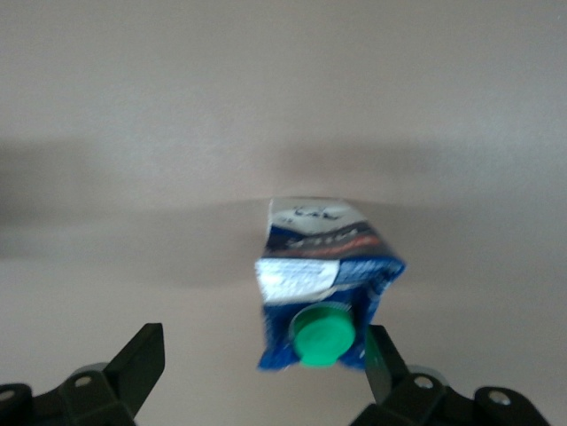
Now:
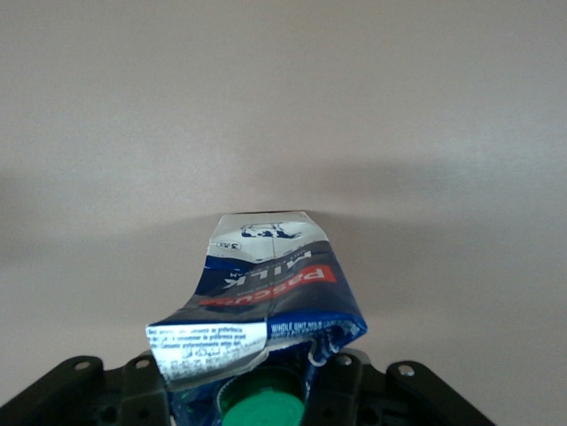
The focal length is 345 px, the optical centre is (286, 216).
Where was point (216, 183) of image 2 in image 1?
[278, 153]
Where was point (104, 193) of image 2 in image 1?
[177, 160]
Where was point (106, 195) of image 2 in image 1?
[179, 163]
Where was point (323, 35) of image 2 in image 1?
[383, 18]
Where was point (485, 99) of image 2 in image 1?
[529, 81]
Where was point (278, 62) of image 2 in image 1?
[340, 42]
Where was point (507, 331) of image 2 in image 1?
[533, 295]
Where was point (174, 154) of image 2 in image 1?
[241, 126]
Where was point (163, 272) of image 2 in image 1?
[228, 234]
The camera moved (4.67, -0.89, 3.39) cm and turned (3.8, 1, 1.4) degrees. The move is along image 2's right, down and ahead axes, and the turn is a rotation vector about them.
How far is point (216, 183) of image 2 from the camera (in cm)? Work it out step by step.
Same point in image 1: (278, 153)
Lens distortion: small
Without the rotation = (278, 153) rotated by (-3.8, -1, -1.4) degrees = (271, 177)
Shift in x = 271 - 216 = 55 px
Pixels from centre = 271 - 286 = -15 px
Depth = (focal length · move right - pixels from centre · move ahead) / shift = (345 · 4.67 - (-15) · 3.39) / 55 = (1611.15 - (-50.85)) / 55 = 1662 / 55 = 30.2 cm
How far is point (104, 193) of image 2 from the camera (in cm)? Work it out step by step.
Same point in image 1: (177, 160)
Lens distortion: small
Without the rotation = (177, 160) rotated by (-3.8, -1, -1.4) degrees = (170, 186)
Shift in x = 170 - 104 = 66 px
Pixels from centre = 170 - 286 = -116 px
Depth = (focal length · move right - pixels from centre · move ahead) / shift = (345 · 4.67 - (-116) · 3.39) / 66 = (1611.15 - (-393.24)) / 66 = 2004.39 / 66 = 30.4 cm
